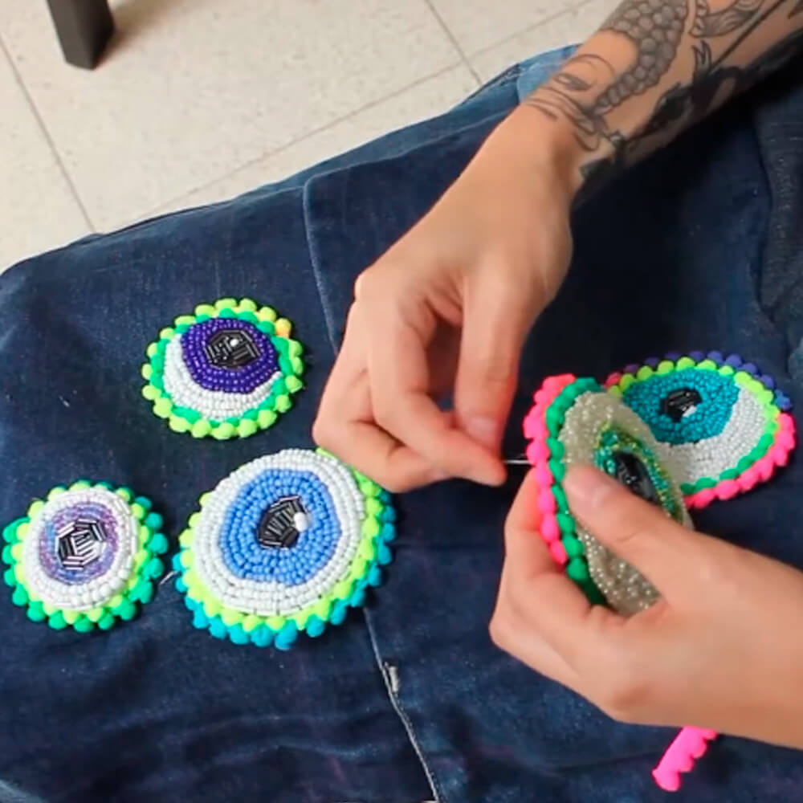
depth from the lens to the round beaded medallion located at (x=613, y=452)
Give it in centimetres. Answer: 63.2 cm, roughly.
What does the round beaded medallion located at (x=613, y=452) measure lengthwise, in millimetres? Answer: About 80 mm, I think.
